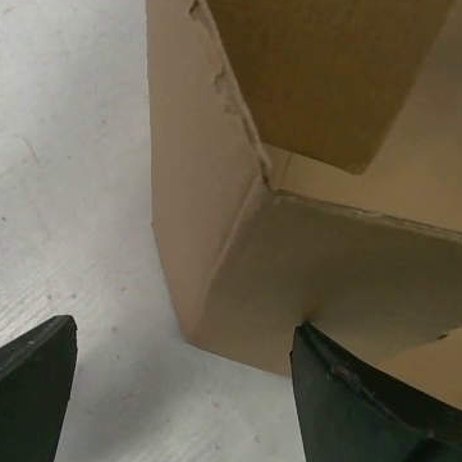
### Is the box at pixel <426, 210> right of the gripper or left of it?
right

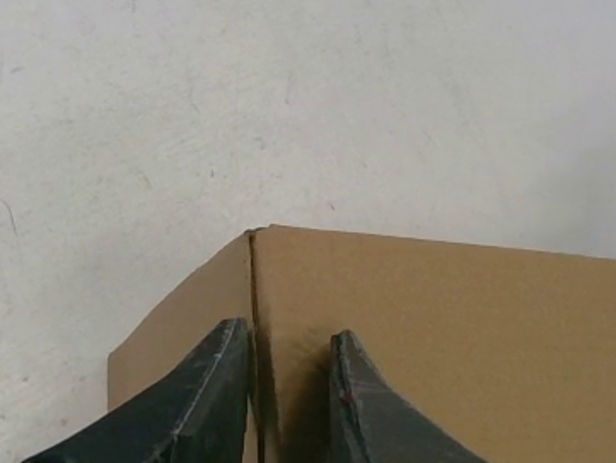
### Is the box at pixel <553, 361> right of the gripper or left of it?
right

